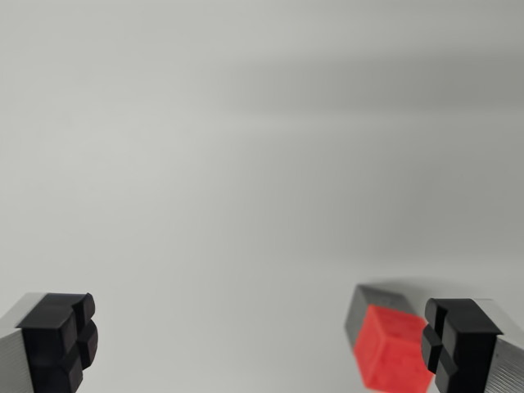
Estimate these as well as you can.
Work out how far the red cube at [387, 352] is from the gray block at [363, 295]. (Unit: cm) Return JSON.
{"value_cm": 8.1}

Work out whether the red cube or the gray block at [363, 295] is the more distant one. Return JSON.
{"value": "gray block"}

